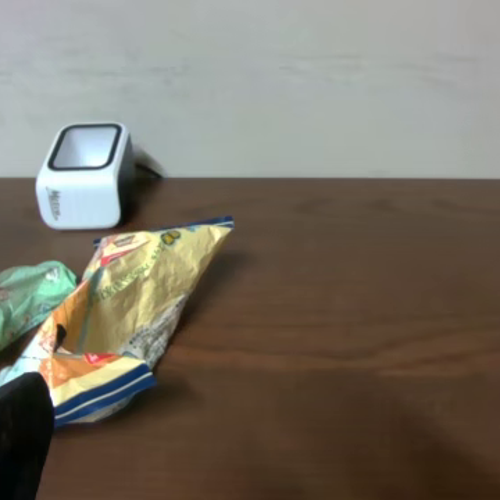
Which vertical edge of the frame is not the closest one to the snack bag at (89,360), right or left? Answer: right
Which half of a non-mirrored copy of this photo contains the teal packet at (11,303), left or right? Answer: left
